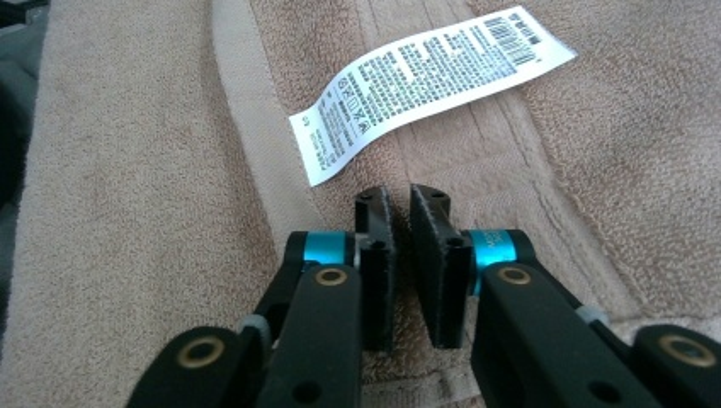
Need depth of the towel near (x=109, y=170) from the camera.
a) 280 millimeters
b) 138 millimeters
b
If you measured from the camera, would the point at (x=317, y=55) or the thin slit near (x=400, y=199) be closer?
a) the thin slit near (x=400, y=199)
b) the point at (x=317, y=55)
a
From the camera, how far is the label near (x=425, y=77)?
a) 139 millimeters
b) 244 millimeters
a
